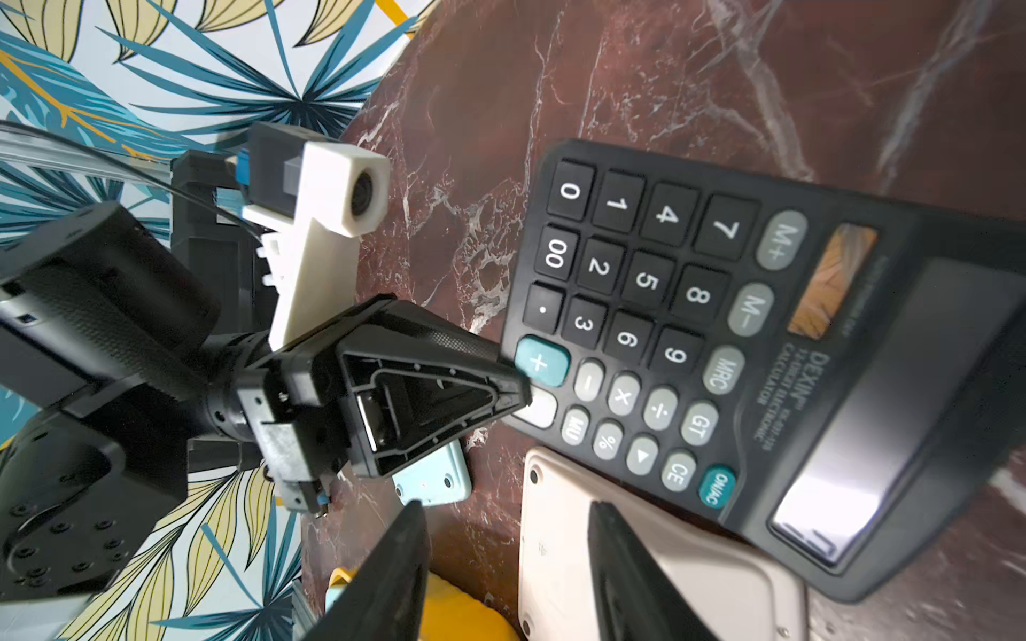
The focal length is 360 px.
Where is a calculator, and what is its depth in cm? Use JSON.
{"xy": [764, 339], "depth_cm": 11.7}
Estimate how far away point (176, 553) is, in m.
0.611
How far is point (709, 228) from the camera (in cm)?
11.5
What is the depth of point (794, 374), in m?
0.115
